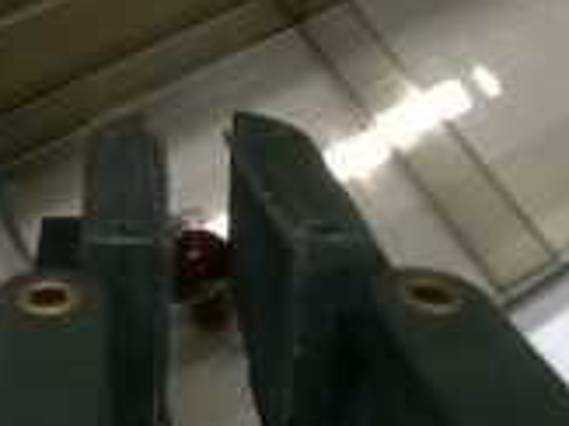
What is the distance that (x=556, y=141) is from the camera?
16.4cm

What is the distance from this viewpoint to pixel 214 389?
130mm

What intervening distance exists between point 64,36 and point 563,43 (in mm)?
110

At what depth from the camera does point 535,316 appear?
149 millimetres

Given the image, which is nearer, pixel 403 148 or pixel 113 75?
pixel 113 75

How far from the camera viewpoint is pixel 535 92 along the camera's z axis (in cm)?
16.8

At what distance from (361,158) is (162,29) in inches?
1.83

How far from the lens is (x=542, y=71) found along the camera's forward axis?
170 mm

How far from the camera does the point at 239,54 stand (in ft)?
0.509

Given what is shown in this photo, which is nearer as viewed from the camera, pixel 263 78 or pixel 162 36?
pixel 162 36

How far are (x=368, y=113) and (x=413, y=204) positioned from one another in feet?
0.066

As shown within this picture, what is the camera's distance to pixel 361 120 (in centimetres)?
15.6

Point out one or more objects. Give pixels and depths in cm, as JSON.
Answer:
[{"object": "drawer floor", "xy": [490, 47], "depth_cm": 17.0}]

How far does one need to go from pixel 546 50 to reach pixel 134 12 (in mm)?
93

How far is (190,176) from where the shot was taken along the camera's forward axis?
140 mm

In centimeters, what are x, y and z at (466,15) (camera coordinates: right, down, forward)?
(3.8, -4.3, 17.2)

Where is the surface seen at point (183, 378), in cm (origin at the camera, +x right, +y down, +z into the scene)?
(-1.7, 2.7, 12.9)
